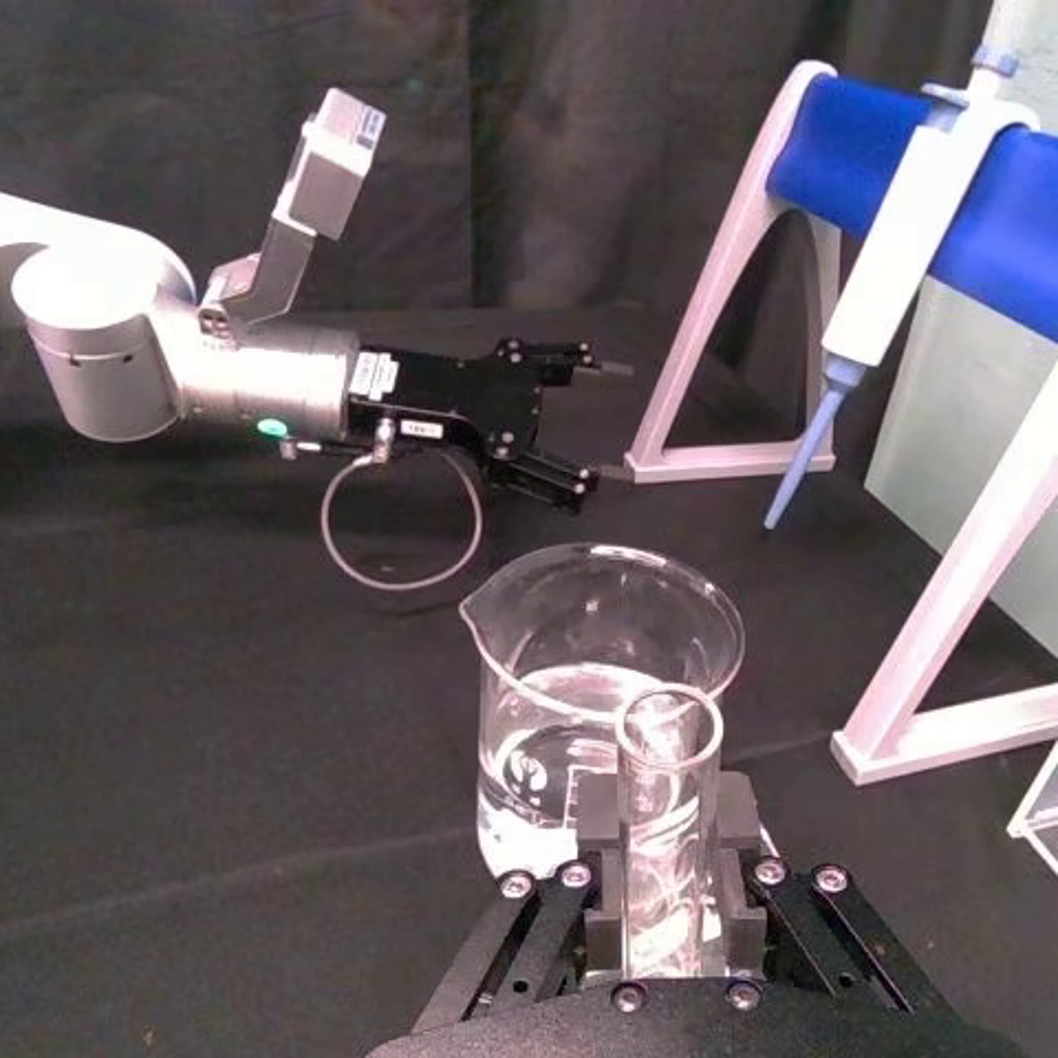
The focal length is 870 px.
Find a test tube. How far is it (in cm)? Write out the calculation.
Location: (671, 726)
Endpoints: (622, 830), (713, 830)
Size in pixels = 713 − 622 = 91 px
Real size ≈ 1.5 cm
Distance from the camera = focal length × real size ÷ size in pixels = 870 × 1.5 ÷ 91 = 14.3 cm
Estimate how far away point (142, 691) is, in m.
0.413
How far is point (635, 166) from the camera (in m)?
0.851
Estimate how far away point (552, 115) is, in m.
0.807
